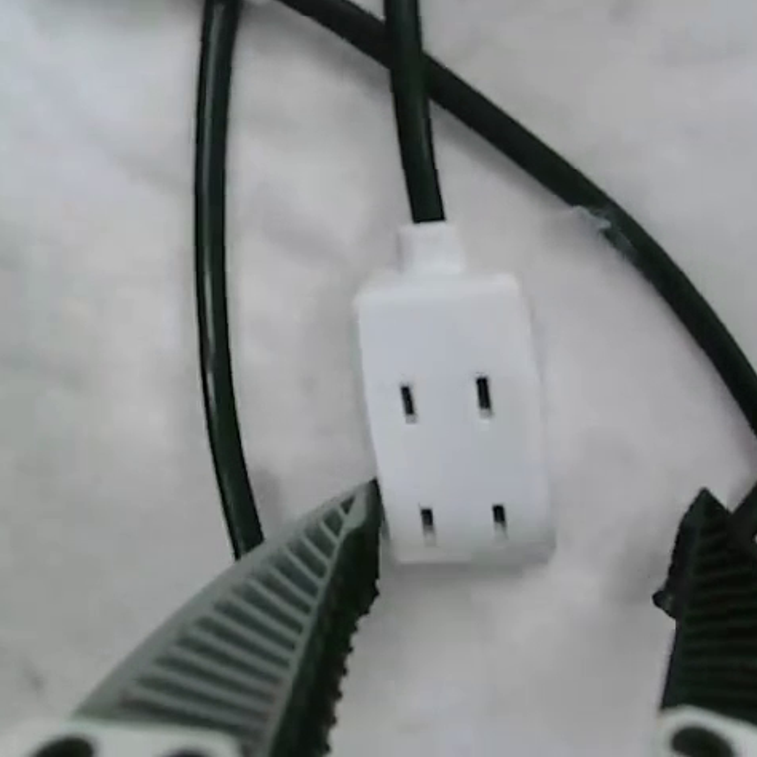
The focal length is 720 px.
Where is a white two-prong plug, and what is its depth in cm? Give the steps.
Pixel: (446, 334)
Edges: (436, 224), (468, 561)
Size in pixels = √((468 - 436)² + (561 - 224)²) = 339 px
Real size ≈ 6.2 cm
Distance from the camera = focal length · real size / size in pixels = 720 · 6.2 / 339 = 13.2 cm
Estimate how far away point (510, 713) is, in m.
0.155
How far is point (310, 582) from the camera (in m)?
0.100
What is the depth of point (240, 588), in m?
0.097
